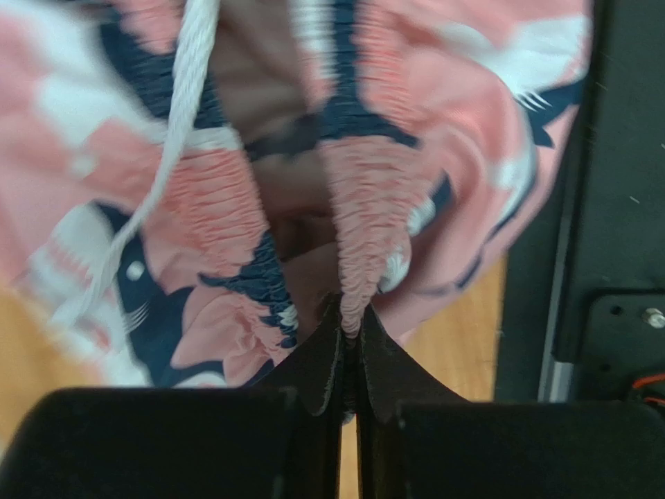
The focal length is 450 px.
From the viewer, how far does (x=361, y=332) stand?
0.361ft

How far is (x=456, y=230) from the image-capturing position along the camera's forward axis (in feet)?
0.51

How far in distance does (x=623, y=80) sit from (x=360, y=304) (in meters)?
0.19

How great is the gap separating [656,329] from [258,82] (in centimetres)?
26.4

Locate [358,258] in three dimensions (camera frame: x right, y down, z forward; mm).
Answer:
(7, 2, 125)

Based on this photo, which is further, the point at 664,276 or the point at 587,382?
the point at 587,382

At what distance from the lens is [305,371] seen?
87mm

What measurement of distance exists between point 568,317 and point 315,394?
0.787 feet

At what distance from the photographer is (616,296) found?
0.25 m

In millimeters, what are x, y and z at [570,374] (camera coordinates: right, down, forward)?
(154, 81, 280)

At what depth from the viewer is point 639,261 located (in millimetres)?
244

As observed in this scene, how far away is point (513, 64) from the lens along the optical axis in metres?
0.17

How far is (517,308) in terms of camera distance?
273 millimetres

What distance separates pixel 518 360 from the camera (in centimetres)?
28.8

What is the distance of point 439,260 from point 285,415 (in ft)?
0.41

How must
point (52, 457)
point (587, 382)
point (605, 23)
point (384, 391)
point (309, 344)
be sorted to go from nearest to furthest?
point (52, 457)
point (384, 391)
point (309, 344)
point (605, 23)
point (587, 382)

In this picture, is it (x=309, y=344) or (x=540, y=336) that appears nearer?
(x=309, y=344)

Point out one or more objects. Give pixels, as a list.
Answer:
- elastic waistband (354, 208)
- white drawstring (187, 94)
